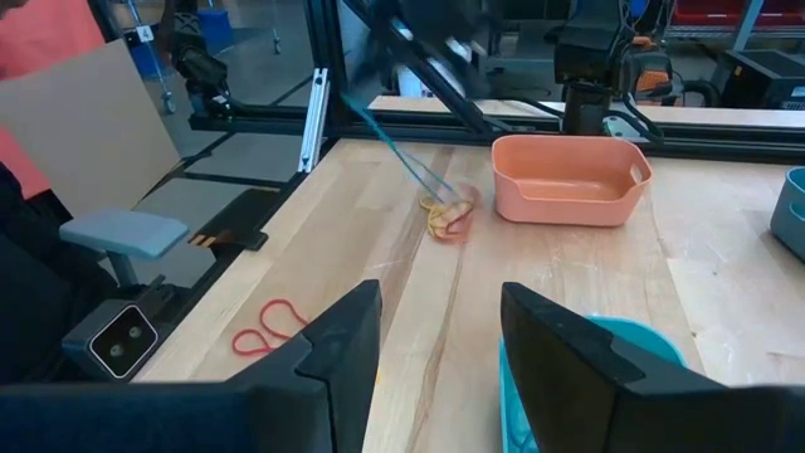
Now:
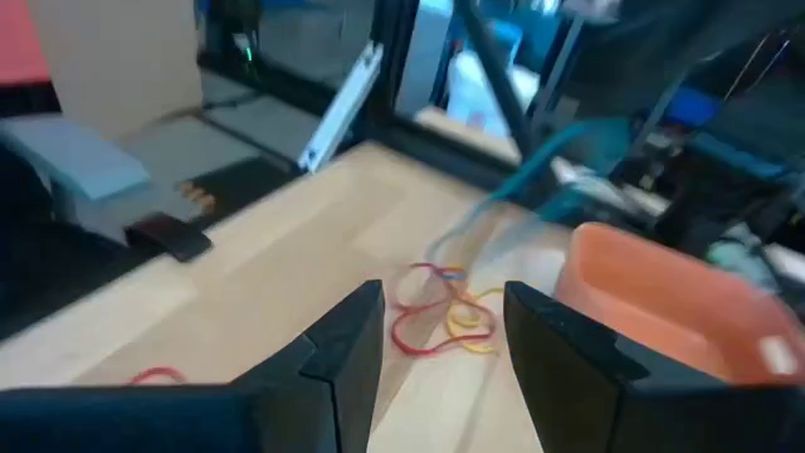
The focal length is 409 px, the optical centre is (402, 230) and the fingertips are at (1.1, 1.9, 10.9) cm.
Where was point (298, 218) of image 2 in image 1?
[314, 203]
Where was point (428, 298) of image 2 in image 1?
[414, 221]
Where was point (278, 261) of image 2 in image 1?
[312, 231]
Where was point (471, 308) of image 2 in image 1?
[443, 217]
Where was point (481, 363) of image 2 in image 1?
[454, 251]
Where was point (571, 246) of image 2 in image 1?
[493, 156]
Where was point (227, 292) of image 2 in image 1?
[289, 257]
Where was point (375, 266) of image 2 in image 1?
[376, 214]
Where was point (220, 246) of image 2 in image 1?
[272, 235]
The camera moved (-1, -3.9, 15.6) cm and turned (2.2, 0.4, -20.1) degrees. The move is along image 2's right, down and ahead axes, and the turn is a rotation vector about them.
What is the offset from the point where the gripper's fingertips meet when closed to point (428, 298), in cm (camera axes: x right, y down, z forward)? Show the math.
Same point in image 1: (414, 221)
Lens distortion: small
Without the rotation = (414, 221) rotated by (-2.2, -0.4, 20.1) degrees = (411, 241)
Shift in y = 241 - 298 = -57 px
Pixels from centre = 241 - 230 = 11 px
Depth = (focal length × move down - pixels from centre × move ahead) / shift = (409 × (-3.9) - 11 × 15.6) / (-57) = (-1595.1 - 171.6) / (-57) = -1766.7 / (-57) = 31.0 cm
Right of the camera = (x - centre x) × depth / focal length = (428 - 402) × 31.0 / 409 = 2.0 cm
Down from the camera = (y - centre y) × depth / focal length = (298 - 230) × 31.0 / 409 = 5.2 cm
From the fingertips = (right, down, depth) - fingertips = (2.0, 5.2, 31.0) - (1.1, 1.9, 10.9) = (0.9, 3.3, 20.1) cm
Between the fingers? no
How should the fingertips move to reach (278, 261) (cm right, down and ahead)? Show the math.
Same point in image 1: (312, 231)
Lens distortion: small
Without the rotation = (312, 231) rotated by (-2.2, -0.4, 20.1) degrees = (312, 215)
Shift in y = 215 - 261 = -46 px
Pixels from centre = 215 - 230 = -15 px
Depth = (focal length × move down - pixels from centre × move ahead) / shift = (409 × (-3.9) - (-15) × 15.6) / (-46) = (-1595.1 - (-234)) / (-46) = -1361.1 / (-46) = 29.6 cm
Right of the camera = (x - centre x) × depth / focal length = (278 - 402) × 29.6 / 409 = -9.0 cm
Down from the camera = (y - centre y) × depth / focal length = (261 - 230) × 29.6 / 409 = 2.2 cm
From the fingertips = (right, down, depth) - fingertips = (-9.0, 2.2, 29.6) - (1.1, 1.9, 10.9) = (-10.1, 0.3, 18.7) cm
Between the fingers? no
